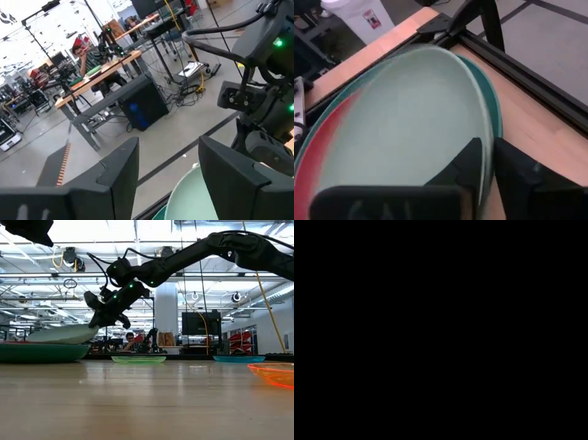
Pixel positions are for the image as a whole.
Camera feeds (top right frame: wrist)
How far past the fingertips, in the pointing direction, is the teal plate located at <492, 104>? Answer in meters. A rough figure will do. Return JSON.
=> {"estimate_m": 0.09}
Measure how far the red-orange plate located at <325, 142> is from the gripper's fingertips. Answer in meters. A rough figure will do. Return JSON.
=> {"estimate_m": 0.24}
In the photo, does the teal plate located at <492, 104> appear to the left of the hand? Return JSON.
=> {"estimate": false}
